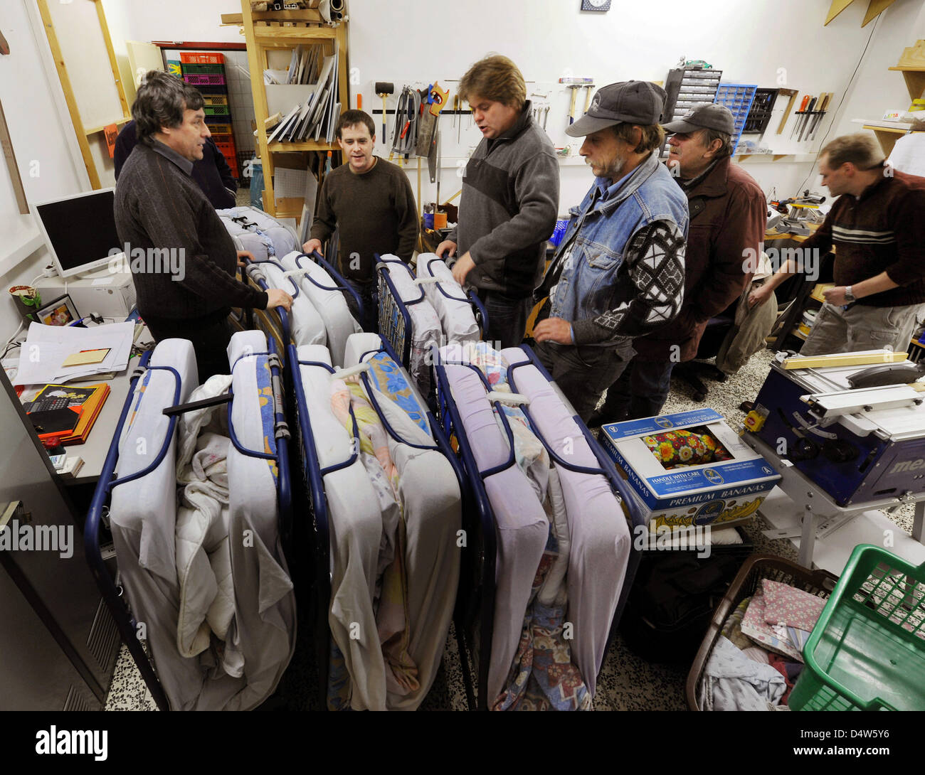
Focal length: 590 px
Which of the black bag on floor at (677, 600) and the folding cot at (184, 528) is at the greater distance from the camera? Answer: the black bag on floor
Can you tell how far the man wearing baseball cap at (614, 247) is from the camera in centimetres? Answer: 152 cm
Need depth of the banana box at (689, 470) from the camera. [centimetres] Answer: 170 cm
